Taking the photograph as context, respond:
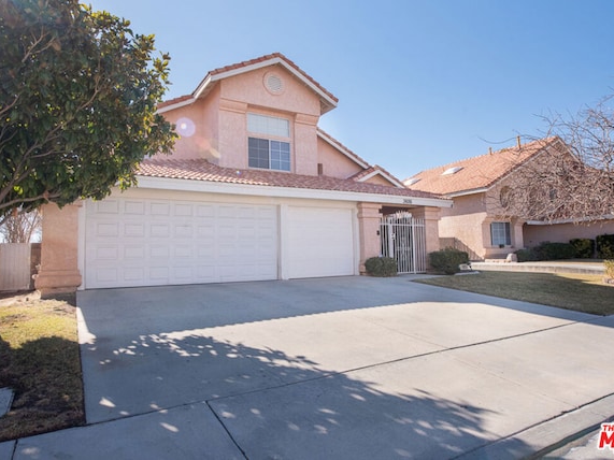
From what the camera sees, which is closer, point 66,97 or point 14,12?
point 14,12

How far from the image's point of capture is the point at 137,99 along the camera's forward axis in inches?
225

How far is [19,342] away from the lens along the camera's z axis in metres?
5.20

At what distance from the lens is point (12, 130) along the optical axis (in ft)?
18.4

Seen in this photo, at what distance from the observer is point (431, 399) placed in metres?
3.68

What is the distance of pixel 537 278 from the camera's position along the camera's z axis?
13667mm

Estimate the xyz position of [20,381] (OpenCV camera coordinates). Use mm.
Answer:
(-3002, 1586, 3933)

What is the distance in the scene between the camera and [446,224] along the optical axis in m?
25.2

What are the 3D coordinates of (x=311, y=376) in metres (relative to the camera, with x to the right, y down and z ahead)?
(0.05, 1.62, 4.15)

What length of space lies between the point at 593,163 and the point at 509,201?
4290mm

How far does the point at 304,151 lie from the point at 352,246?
14.7ft

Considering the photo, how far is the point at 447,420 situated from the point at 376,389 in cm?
78

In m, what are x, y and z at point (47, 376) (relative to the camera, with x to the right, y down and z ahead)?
(-2.80, 1.58, 4.04)

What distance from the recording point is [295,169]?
15217mm

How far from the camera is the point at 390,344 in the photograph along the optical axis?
5419 mm

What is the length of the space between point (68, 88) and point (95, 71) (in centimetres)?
51

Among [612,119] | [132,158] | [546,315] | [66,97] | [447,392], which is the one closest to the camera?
[447,392]

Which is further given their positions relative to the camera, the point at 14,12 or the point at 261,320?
the point at 261,320

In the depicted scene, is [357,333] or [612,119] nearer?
[357,333]

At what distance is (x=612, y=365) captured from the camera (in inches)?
190

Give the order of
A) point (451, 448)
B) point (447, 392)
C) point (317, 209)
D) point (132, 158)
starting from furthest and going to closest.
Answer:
point (317, 209) → point (132, 158) → point (447, 392) → point (451, 448)

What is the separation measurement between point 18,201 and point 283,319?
5013mm

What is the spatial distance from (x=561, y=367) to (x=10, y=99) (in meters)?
7.67
